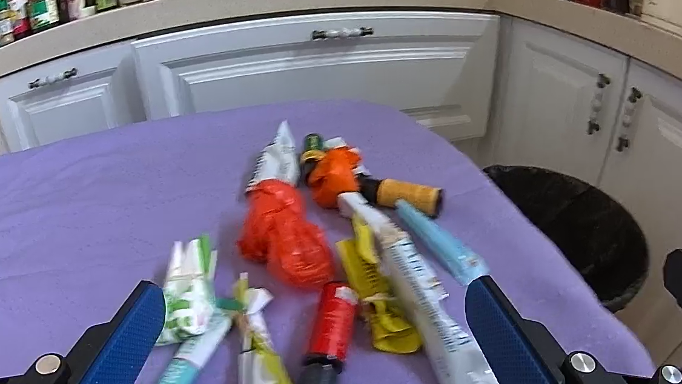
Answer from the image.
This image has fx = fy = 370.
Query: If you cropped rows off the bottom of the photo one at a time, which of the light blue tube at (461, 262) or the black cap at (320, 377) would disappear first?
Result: The black cap.
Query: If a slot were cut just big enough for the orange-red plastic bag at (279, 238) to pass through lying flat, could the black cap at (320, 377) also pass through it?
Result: Yes.
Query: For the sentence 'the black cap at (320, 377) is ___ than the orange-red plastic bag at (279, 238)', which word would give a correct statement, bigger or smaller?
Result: Smaller.
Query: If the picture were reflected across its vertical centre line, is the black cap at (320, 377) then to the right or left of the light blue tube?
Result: Right.
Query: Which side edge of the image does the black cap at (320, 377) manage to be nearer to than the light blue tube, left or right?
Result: Left.
